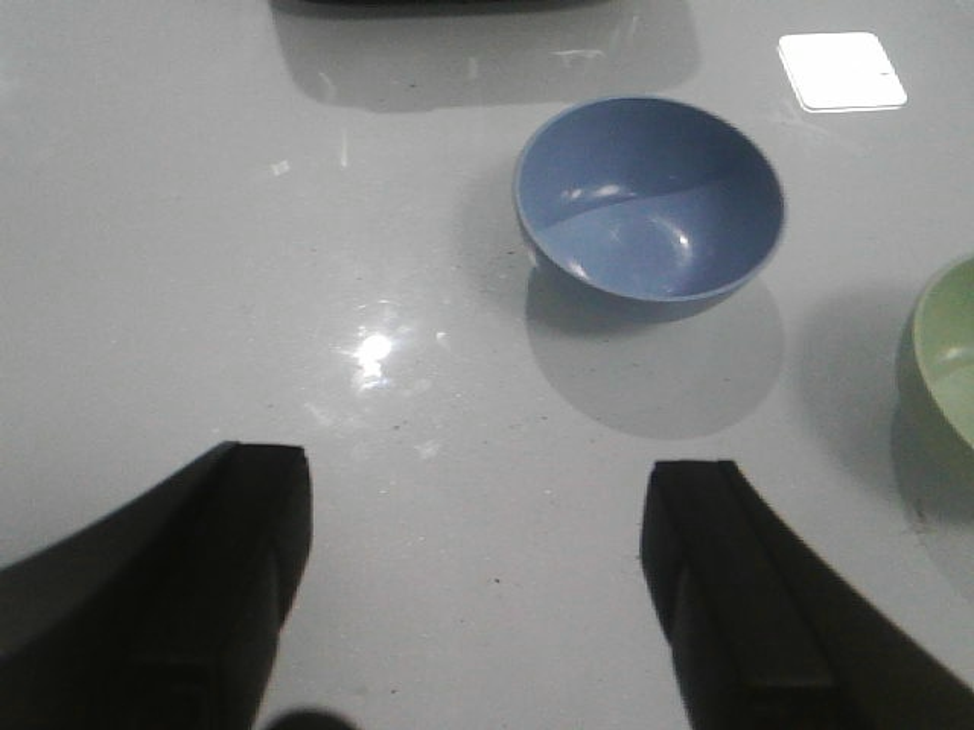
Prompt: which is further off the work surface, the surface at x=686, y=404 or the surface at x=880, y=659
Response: The surface at x=880, y=659 is higher.

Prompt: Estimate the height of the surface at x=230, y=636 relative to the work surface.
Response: Its height is 0.247 m.

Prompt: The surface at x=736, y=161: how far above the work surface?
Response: Its height is 0.044 m.

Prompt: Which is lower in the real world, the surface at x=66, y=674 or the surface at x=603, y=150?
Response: It's the surface at x=603, y=150.

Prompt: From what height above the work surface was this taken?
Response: The camera is at 0.329 m.

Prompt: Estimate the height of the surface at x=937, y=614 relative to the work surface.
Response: Its height is 0.000 m.

